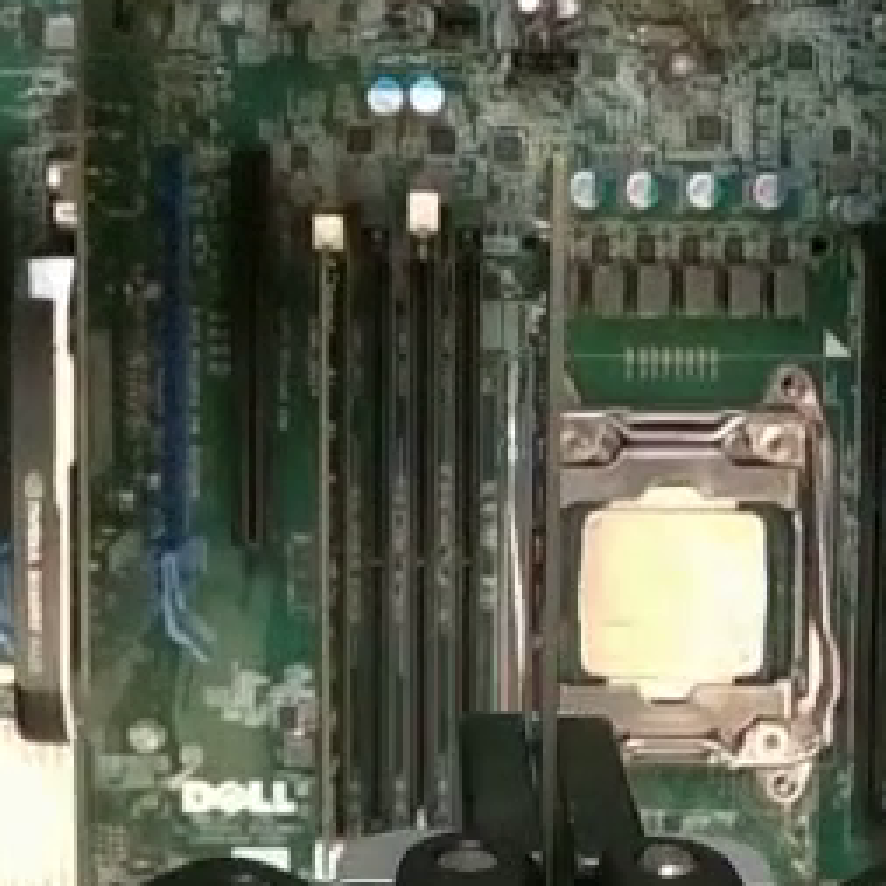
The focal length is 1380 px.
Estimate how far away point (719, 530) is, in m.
0.313
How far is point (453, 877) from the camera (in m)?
0.106
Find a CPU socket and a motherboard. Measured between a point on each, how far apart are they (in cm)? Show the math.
CPU socket: at (695, 548), depth ≈ 31.3 cm
Motherboard: at (218, 379), depth ≈ 31.7 cm
Gap in the image plane ≈ 11.5 cm
Depth gap = 31.7 - 31.3 = 0.4 cm
Distance = √(gap in the image plane² + depth gap²) = √(11.5² + 0.4²) = 11.5 cm
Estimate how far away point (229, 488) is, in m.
0.317
